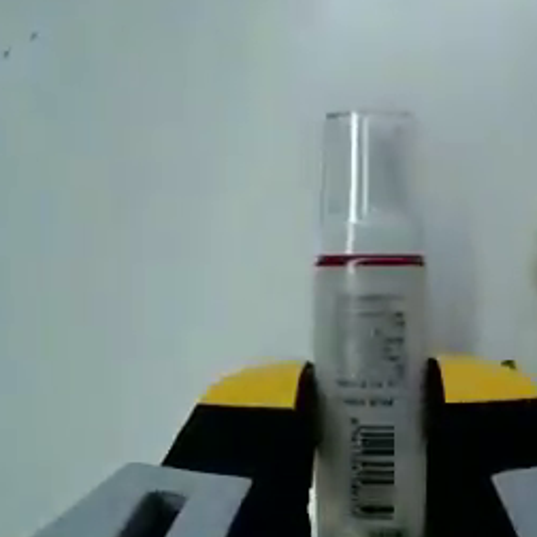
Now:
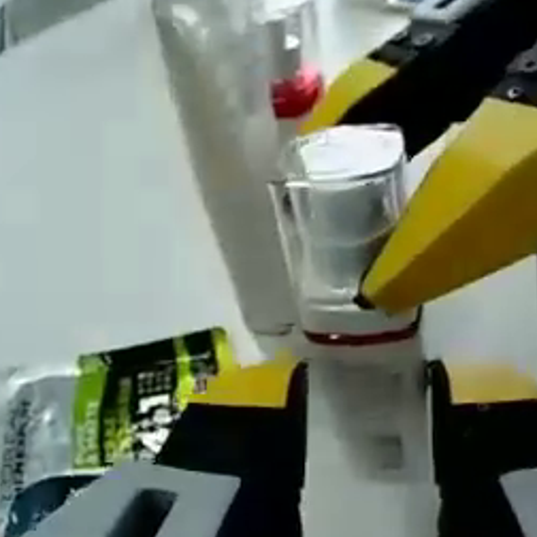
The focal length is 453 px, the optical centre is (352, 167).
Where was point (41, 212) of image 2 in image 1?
[95, 191]
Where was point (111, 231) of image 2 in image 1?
[235, 220]
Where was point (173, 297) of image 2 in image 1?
hidden
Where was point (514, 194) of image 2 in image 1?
moved
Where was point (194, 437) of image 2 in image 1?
on the gripper
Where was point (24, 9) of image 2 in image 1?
out of view
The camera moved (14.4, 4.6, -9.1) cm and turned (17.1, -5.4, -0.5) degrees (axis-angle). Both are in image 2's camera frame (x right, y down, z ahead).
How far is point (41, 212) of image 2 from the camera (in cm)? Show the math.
Match in image 1: (95, 191)
Lens distortion: too large to triangulate
Estimated depth ≈ 33.2 cm
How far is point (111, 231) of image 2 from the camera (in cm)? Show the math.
Match in image 1: (235, 220)
Lens distortion: too large to triangulate
Estimated depth ≈ 31.0 cm
